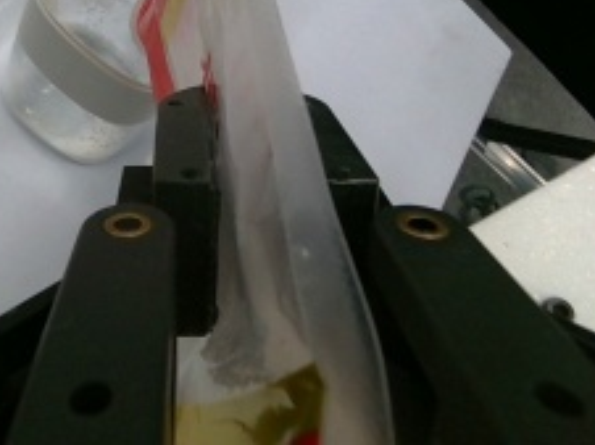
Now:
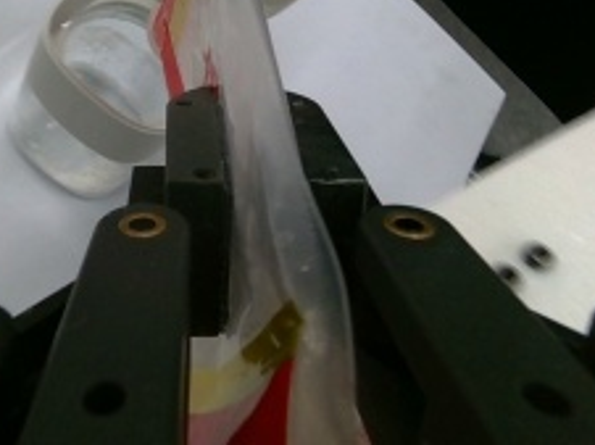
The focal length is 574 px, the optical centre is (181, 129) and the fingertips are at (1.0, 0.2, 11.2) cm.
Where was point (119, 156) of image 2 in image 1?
[119, 119]
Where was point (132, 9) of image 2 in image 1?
out of view
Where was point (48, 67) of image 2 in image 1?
[41, 25]
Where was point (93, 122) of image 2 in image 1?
[91, 83]
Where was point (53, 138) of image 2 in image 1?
[49, 102]
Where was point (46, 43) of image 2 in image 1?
[38, 1]
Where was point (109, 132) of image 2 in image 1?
[108, 94]
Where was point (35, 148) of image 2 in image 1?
[30, 114]
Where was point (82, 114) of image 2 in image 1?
[79, 75]
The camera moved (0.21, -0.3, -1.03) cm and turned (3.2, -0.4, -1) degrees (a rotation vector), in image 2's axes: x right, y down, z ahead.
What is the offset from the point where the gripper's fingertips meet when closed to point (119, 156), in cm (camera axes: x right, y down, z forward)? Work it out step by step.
In image 1: (119, 119)
Lens distortion: small
Corrected for the turn = (119, 119) rotated by (-3.2, 0.4, 1) degrees = (123, 150)
Parallax in y = 150 - 156 = -6 px, too small to triangulate
Estimated depth: about 24.8 cm
Right of the camera = (x - centre x) * depth / focal length = (119 - 181) * 24.8 / 574 = -2.7 cm
Down from the camera = (y - centre y) * depth / focal length = (156 - 129) * 24.8 / 574 = 1.2 cm
From the fingertips = (right, down, depth) - fingertips = (-2.7, 1.2, 24.8) - (1.0, 0.2, 11.2) = (-3.7, 1.0, 13.6) cm
Between the fingers? no
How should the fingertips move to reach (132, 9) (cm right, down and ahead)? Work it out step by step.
In image 1: out of view, so can't triangulate
Estimated depth: about 27.2 cm
Right of the camera = (x - centre x) * depth / focal length = (132 - 181) * 27.2 / 574 = -2.3 cm
Down from the camera = (y - centre y) * depth / focal length = (9 - 129) * 27.2 / 574 = -5.7 cm
From the fingertips = (right, down, depth) - fingertips = (-2.3, -5.7, 27.2) - (1.0, 0.2, 11.2) = (-3.3, -5.9, 16.0) cm
Between the fingers? no
